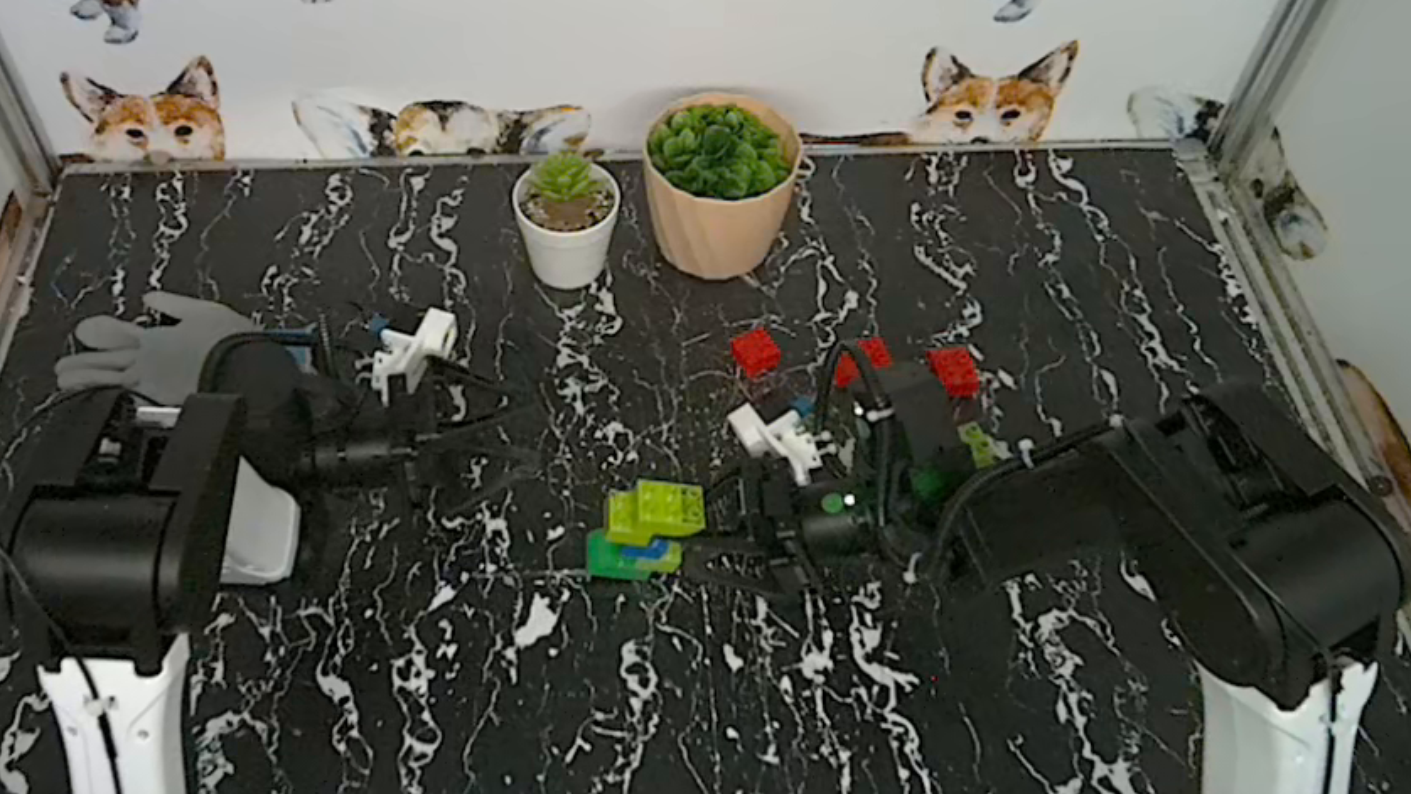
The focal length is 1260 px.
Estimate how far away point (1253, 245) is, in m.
1.23
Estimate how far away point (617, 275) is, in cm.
115.1
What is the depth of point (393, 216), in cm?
120.5
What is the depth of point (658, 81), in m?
1.24
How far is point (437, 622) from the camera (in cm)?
93.9
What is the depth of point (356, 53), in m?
1.21
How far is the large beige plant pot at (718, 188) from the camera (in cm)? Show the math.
Physical size ≈ 13.1 cm
Endpoints: (641, 188), (796, 188)
Size in the image = 796 - 641 = 155 px
Depth = focal length × physical size / size in the image = 1260 × 13.1 / 155 = 106.5 cm
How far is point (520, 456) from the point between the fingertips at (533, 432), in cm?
4.9
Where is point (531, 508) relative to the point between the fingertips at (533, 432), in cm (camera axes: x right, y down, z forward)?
-0.5, 7.2, 9.0
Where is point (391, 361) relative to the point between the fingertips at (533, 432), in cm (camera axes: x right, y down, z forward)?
-10.5, -5.0, 1.9
